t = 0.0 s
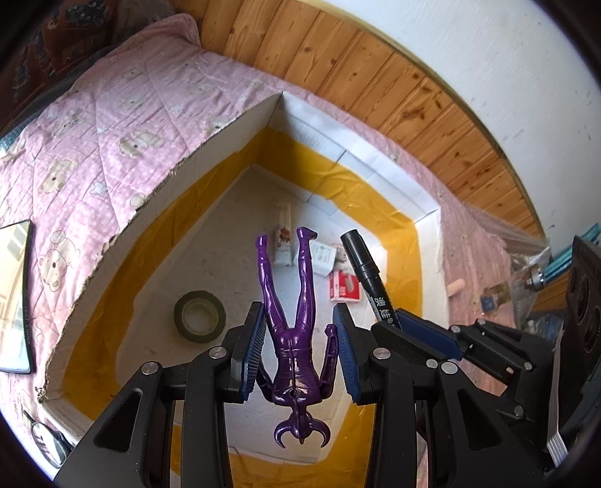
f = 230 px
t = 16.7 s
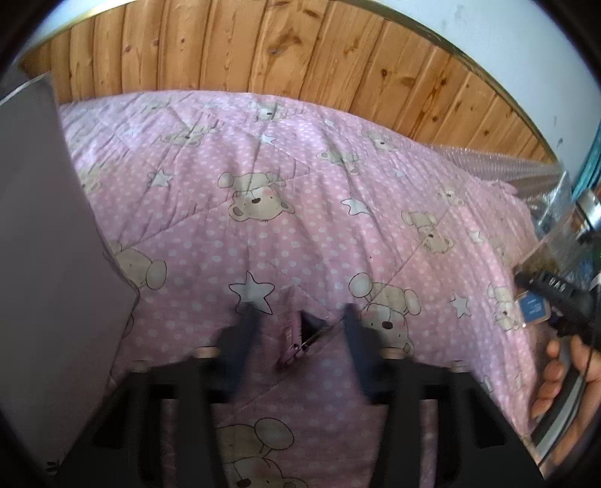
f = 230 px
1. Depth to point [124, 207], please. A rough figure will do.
0.14 metres
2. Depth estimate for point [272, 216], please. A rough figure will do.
0.17 metres
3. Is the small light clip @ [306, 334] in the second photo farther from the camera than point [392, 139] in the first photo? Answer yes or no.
No
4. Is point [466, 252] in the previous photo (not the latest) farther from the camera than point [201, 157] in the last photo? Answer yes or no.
Yes
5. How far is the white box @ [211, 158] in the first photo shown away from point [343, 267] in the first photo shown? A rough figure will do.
0.19 metres
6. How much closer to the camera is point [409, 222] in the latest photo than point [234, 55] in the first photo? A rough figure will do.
0.20 metres
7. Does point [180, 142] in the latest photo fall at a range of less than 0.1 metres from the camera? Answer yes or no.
No
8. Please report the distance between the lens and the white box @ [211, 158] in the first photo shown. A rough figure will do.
0.15 metres
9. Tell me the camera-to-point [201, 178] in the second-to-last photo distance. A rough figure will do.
0.15 metres
